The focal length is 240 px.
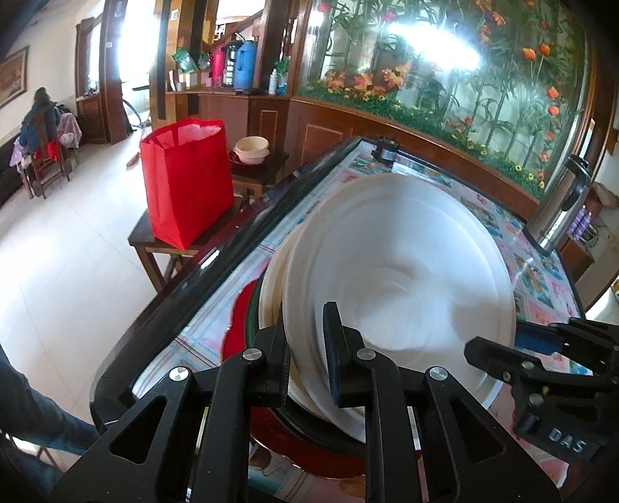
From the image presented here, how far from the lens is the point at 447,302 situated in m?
0.147

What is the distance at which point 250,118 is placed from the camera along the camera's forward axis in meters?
1.246

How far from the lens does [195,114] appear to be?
1599 millimetres

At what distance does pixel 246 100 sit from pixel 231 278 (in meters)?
1.315

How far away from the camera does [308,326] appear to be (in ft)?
0.320

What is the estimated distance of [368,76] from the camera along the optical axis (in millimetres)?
1019

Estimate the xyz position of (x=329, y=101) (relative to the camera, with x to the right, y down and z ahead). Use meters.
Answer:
(0.135, -0.876, 1.181)

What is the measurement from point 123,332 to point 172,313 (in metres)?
0.969

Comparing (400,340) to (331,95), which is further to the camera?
(331,95)

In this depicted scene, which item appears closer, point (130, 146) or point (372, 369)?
point (372, 369)

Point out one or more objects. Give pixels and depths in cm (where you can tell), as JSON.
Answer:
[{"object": "red bag", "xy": [185, 182], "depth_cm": 48.3}, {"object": "red plate", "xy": [238, 325], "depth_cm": 15.6}, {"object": "steel thermos", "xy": [561, 209]}, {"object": "cream bowl", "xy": [252, 149], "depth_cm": 97.8}, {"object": "large white plate", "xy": [402, 286], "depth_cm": 15.7}, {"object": "cream plate", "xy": [272, 282]}]

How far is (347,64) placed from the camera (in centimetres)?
102.8

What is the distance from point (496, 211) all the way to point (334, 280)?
662 mm

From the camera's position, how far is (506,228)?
46.2 centimetres

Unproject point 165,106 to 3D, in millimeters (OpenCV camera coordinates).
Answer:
(-1169, -1215, 1445)

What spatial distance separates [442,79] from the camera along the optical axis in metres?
0.879

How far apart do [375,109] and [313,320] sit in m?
1.376

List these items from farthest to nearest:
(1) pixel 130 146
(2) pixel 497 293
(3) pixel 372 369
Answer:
(1) pixel 130 146
(2) pixel 497 293
(3) pixel 372 369
